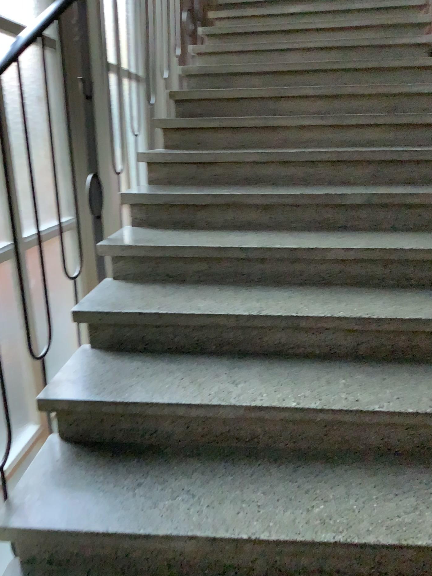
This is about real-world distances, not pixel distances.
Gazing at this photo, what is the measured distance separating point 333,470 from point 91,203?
66.2 inches

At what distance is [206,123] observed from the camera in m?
2.76

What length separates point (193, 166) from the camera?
240 cm

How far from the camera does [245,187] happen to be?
7.28ft

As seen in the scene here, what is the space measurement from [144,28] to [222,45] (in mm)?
912

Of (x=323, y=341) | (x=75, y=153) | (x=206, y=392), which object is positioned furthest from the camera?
(x=75, y=153)

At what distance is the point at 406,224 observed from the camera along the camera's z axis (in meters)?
2.02

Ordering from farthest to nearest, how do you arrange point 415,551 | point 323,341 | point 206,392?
point 323,341 > point 206,392 > point 415,551

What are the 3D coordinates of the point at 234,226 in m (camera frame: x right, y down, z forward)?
(0.08, -0.27, 2.13)

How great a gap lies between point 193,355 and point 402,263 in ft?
2.84

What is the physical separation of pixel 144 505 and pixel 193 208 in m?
1.29

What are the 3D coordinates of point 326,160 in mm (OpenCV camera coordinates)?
(530, -614, 2338)

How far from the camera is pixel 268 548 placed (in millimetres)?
1175

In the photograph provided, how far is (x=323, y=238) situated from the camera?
6.43ft

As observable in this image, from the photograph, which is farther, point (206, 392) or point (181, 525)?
point (206, 392)

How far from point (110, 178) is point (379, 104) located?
1.54 meters

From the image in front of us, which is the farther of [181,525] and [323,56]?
[323,56]

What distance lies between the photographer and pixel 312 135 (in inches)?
99.7

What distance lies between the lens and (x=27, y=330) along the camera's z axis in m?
1.62

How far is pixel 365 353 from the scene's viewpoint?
1633 millimetres

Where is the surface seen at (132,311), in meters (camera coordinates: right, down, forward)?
(-0.28, 0.08, 1.66)

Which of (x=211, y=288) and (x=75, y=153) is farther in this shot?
(x=75, y=153)

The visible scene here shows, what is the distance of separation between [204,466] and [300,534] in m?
0.33
